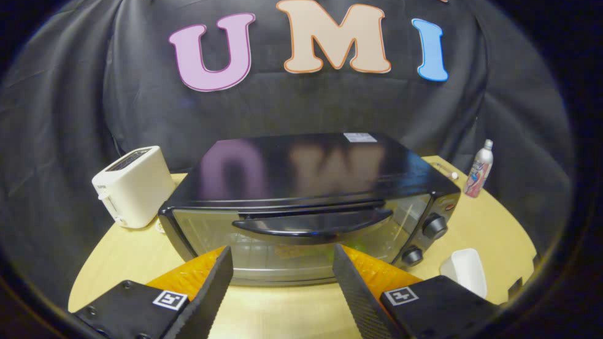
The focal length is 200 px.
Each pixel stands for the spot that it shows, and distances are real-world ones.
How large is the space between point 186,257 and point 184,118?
53.4cm

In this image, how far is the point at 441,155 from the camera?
0.727 m

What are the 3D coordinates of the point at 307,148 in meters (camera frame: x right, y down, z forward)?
(0.008, -0.033, 0.279)

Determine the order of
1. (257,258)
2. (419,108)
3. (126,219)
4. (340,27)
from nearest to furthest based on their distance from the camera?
(257,258) < (126,219) < (340,27) < (419,108)

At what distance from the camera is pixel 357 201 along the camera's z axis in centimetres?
16.7

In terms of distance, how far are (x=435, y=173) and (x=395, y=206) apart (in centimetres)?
8.8

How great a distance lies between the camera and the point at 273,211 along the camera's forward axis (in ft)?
0.523

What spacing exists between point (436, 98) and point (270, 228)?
2.600 feet

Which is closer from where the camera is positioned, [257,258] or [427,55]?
[257,258]

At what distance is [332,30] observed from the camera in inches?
17.98

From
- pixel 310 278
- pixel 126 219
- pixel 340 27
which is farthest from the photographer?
pixel 340 27

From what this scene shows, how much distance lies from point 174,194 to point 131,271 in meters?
0.275

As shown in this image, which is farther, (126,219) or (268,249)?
(126,219)

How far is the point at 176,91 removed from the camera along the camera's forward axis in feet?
1.640

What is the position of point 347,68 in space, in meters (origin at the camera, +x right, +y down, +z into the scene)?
(0.146, -0.350, 0.527)

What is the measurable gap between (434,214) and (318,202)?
0.461 feet

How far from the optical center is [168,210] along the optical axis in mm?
151

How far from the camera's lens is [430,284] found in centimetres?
6.7

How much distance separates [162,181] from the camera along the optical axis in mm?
427

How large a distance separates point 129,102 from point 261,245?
73.9 cm

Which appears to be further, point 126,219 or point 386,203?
point 126,219

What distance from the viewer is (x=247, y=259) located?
19.6 cm

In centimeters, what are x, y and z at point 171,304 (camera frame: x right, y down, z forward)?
(-5.2, 6.5, 5.1)
